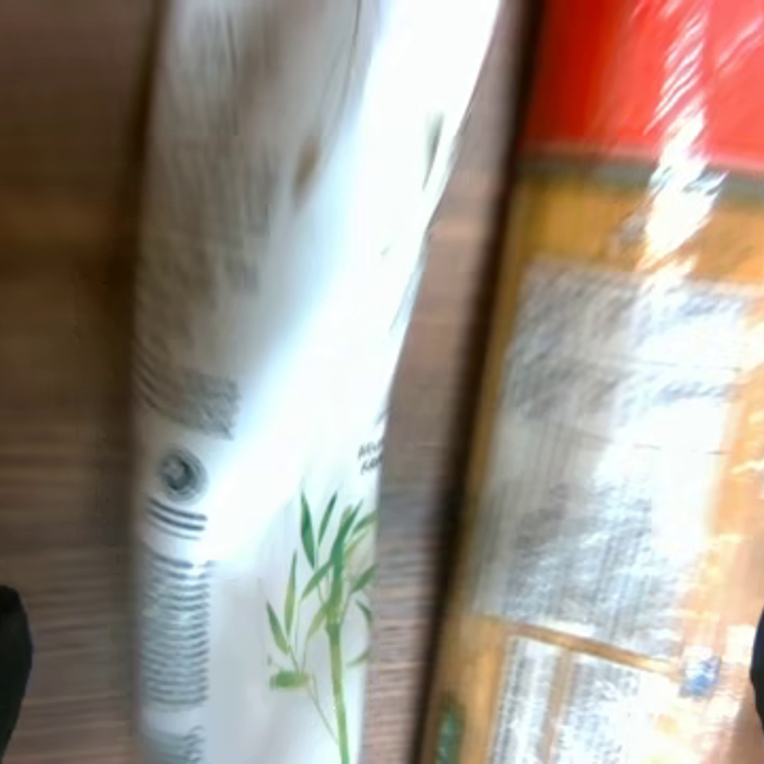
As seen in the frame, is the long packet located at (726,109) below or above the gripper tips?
Above.
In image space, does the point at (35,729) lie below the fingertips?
Yes.
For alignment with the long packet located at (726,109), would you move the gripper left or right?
Right.
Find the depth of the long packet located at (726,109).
11.8 cm.
